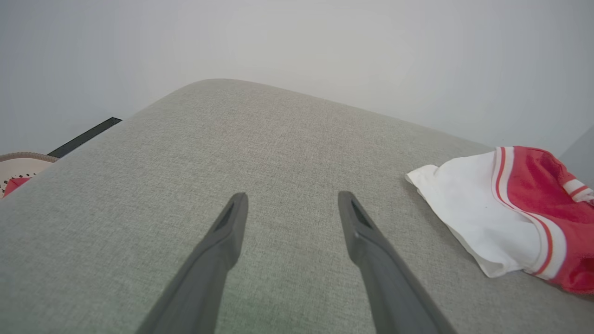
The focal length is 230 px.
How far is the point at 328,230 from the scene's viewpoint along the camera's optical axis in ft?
0.595

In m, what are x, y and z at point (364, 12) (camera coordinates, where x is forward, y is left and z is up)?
(0.461, -0.142, 0.302)

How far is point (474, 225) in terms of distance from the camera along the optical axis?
191 mm

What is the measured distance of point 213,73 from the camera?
24.25 inches

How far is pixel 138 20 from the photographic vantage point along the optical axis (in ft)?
1.860

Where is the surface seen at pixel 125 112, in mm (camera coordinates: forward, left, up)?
(781, 593, 164)

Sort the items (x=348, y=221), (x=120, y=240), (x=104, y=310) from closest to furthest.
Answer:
1. (x=348, y=221)
2. (x=104, y=310)
3. (x=120, y=240)

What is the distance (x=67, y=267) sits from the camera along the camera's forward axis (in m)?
0.141

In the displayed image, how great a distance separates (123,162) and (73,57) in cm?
72.2

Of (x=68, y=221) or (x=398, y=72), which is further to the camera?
(x=398, y=72)

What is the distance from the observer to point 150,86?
687 millimetres

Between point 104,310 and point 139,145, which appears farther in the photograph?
point 139,145

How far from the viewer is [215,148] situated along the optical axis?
9.58 inches

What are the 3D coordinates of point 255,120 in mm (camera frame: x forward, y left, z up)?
(297, 52, 51)

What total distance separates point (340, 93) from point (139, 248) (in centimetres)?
52.9

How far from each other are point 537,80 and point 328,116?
514 millimetres

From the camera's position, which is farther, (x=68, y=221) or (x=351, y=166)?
(x=351, y=166)

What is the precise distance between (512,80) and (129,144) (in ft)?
2.350

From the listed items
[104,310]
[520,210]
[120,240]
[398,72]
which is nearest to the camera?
[104,310]

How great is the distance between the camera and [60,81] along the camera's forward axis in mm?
637

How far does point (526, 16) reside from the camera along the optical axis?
410 mm

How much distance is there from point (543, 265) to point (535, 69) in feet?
1.696

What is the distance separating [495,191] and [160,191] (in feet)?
1.046
